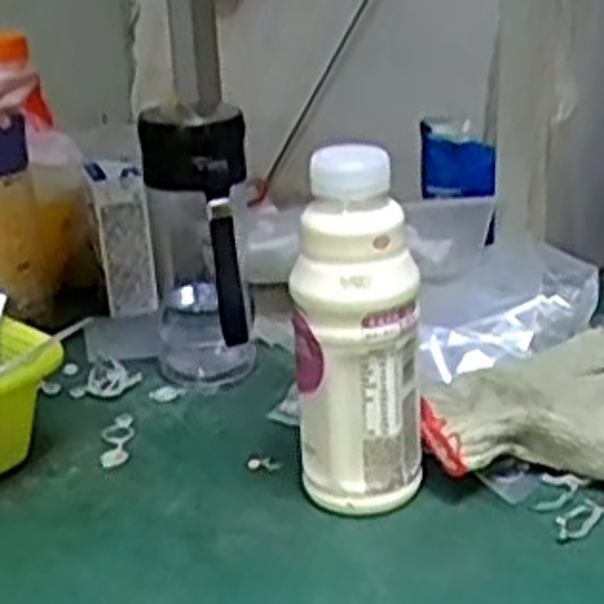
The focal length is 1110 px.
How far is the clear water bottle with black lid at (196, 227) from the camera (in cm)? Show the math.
Endpoints: (189, 109), (202, 387)
Actual span ≈ 18.3 cm
Span in pixels = sqrt((202 - 189)^2 + (387 - 109)^2) = 278 px
Depth = focal length * actual span / span in pixels = 1110 * 18.3 / 278 = 73.1 cm
